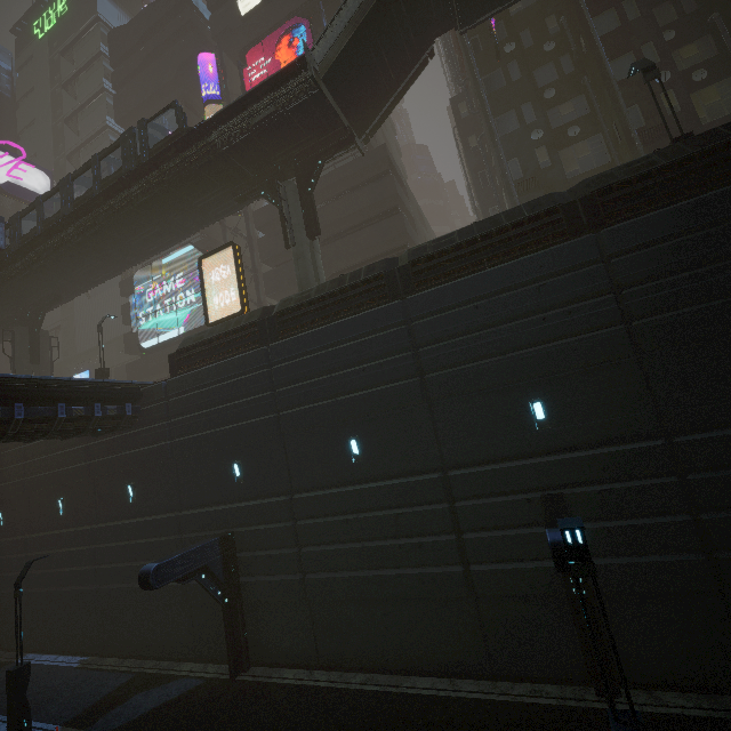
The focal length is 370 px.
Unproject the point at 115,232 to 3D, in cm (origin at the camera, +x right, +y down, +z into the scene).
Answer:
(-1591, -848, 2330)

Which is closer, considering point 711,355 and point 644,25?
point 711,355

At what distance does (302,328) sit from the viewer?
48.7 feet

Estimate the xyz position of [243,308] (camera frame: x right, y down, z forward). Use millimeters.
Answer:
(-5866, -2726, 17625)

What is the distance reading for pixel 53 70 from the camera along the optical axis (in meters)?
54.7

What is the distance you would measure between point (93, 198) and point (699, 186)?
27.9 meters

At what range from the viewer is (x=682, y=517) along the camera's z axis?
921 cm

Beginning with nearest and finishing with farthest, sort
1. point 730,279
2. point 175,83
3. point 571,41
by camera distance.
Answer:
1. point 730,279
2. point 571,41
3. point 175,83

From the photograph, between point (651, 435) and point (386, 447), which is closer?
point (651, 435)

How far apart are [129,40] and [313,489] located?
52.9 metres

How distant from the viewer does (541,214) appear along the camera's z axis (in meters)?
11.6

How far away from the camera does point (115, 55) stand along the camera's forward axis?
40.3m

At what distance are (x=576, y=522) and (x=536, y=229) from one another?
953 cm

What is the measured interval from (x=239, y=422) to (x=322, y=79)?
15.7 metres

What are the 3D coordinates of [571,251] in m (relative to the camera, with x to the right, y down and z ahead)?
(6.05, -3.34, 10.73)

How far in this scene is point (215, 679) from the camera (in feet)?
44.4

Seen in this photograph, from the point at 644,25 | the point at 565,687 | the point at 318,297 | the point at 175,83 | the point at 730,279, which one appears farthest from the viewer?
the point at 175,83

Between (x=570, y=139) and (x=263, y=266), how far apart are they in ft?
94.3

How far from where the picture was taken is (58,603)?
18.7 meters

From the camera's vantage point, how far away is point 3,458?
22.1 metres

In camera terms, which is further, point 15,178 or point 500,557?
point 15,178

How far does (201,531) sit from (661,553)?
1610 cm

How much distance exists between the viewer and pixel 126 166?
20797mm
